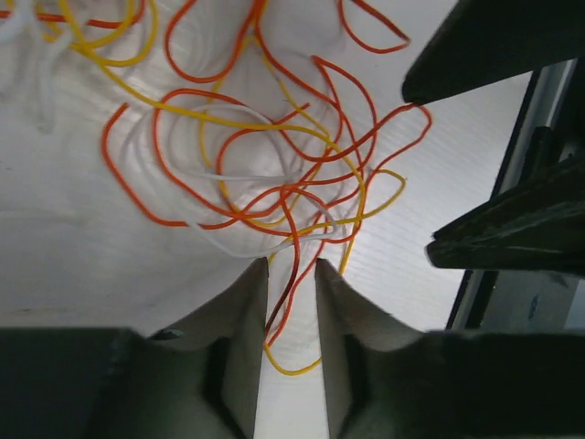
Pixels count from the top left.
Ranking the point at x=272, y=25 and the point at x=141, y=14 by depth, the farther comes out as the point at x=272, y=25.
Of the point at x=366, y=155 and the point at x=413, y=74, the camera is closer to the point at x=413, y=74.
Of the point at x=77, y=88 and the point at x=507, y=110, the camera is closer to the point at x=77, y=88.
